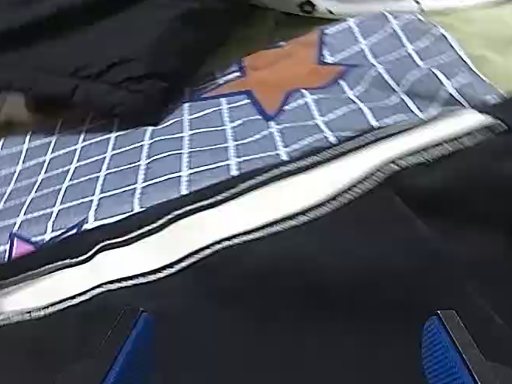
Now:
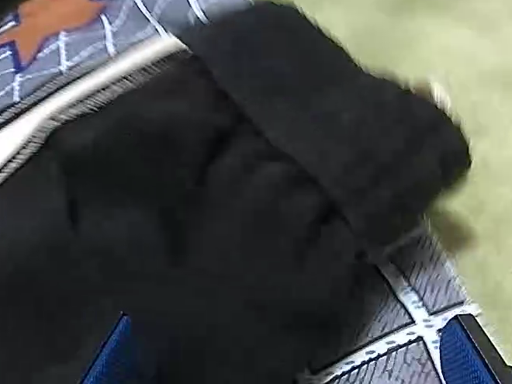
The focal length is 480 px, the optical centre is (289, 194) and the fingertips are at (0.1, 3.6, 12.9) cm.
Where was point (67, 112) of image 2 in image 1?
[406, 159]
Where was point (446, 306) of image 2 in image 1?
out of view
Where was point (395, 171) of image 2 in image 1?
out of view
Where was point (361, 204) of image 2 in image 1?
out of view
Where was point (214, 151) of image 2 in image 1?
out of view
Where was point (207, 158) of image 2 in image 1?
out of view
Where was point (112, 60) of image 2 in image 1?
[430, 123]
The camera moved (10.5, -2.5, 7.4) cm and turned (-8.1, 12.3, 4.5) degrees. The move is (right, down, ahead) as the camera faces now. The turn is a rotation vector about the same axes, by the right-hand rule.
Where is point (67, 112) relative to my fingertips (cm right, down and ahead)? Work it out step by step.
In image 1: (406, 159)
Lens distortion: too large to triangulate
Depth by eye ≈ 20.0 cm
Right of the camera ≈ -10.1 cm
Down from the camera ≈ -3.7 cm
From the fingertips = (right, down, depth) − fingertips = (-10.1, -3.7, 20.0) − (0.1, 3.6, 12.9) = (-10.2, -7.3, 7.1) cm
Would closing now pinch that exact spot? no
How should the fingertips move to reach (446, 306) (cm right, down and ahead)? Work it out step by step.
In image 1: out of view, so can't triangulate
Depth by eye ≈ 14.5 cm
Right of the camera ≈ 5.0 cm
Down from the camera ≈ 3.6 cm
From the fingertips = (right, down, depth) − fingertips = (5.0, 3.6, 14.5) − (0.1, 3.6, 12.9) = (4.9, 0.0, 1.6) cm
Would closing now pinch that exact spot? no
